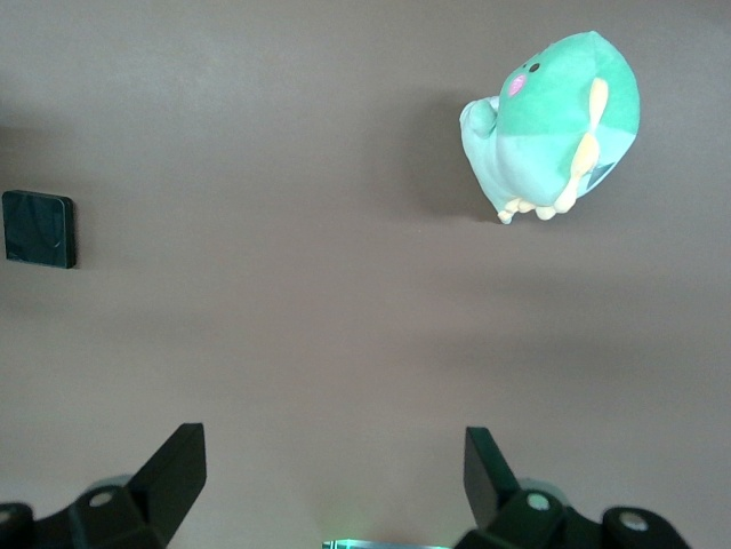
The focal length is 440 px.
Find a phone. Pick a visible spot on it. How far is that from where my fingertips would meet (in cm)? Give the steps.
Where the fingertips would meet: pixel (339, 437), depth ≈ 16.4 cm
Phone: pixel (39, 229), depth ≈ 51.2 cm
Forward = object depth - fingertip depth = 51.2 - 16.4 = 34.8 cm
Right of the fingertips ≈ -37.4 cm
Down from the fingertips ≈ -11.5 cm
Total distance = √(forward² + right² + down²) = √(34.8² + (-37.4)² + (-11.5)²) = 52.4 cm
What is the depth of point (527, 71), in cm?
33.5
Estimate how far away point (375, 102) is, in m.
0.48
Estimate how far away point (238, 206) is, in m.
0.51
